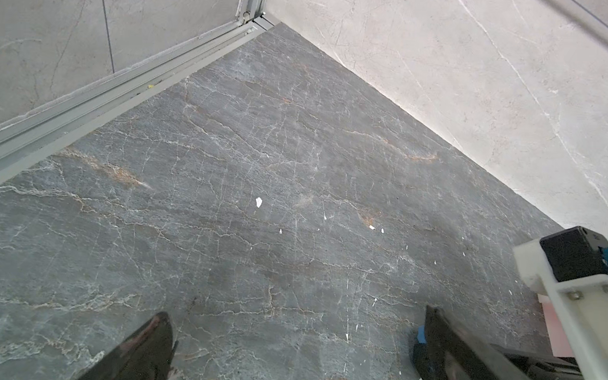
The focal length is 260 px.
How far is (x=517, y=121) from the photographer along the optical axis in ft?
1.459

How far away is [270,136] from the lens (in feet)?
0.993

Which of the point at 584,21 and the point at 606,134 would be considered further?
the point at 606,134

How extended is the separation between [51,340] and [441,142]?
20.60 inches

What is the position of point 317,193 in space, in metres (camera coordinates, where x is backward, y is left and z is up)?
(-0.289, -0.015, -0.003)

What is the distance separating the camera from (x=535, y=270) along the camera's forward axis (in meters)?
0.185

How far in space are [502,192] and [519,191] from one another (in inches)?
3.68

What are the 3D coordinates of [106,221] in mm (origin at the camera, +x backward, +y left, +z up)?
(-192, 145, -22)

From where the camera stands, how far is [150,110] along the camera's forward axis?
255mm

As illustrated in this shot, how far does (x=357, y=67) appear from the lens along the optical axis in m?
0.490

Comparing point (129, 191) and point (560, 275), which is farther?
point (129, 191)

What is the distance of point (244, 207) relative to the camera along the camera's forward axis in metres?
0.243

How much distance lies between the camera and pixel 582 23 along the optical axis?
1.138ft

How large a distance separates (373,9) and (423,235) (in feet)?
1.148

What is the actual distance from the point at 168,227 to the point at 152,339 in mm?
132

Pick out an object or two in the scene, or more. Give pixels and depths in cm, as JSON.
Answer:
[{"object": "aluminium rail", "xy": [51, 123], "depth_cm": 26.3}]

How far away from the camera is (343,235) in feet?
0.895

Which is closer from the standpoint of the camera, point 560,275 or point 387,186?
point 560,275
